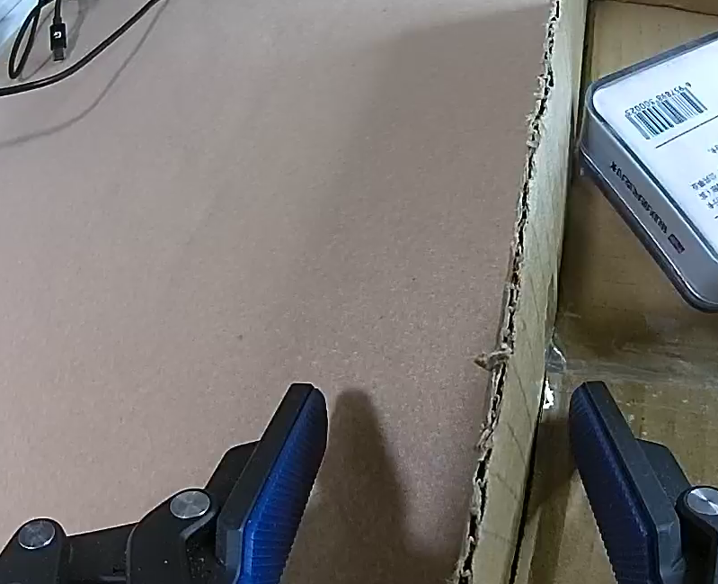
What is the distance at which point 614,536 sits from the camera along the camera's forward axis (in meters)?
0.081

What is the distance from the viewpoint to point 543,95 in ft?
0.326

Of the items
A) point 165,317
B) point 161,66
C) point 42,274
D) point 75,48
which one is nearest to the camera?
point 165,317

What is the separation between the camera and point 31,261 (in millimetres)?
200

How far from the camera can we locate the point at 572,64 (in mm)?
132

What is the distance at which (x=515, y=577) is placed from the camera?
10.9 centimetres

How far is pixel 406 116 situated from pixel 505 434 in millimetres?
138

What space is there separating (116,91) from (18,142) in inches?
2.60

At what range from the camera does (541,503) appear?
0.115 metres

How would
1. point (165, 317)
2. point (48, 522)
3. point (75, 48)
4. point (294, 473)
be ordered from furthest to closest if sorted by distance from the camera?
point (75, 48), point (165, 317), point (294, 473), point (48, 522)

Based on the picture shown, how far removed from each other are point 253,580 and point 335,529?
58 mm

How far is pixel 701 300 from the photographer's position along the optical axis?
4.74 inches

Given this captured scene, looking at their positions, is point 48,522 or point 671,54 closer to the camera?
point 48,522

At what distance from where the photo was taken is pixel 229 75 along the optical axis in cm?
22.3

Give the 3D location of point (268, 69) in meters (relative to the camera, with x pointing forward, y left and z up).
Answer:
(0.218, 0.041, 0.092)

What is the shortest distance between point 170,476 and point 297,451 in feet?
0.202

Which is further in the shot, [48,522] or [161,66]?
[161,66]

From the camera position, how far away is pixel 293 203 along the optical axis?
17.9 centimetres

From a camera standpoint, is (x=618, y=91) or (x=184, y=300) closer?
(x=618, y=91)

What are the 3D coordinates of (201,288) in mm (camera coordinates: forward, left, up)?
(172, 50, 1)

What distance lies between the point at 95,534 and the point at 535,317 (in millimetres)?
86

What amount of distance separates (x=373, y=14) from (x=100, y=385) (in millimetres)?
185

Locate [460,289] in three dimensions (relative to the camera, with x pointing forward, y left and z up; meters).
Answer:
(0.151, -0.028, 0.001)
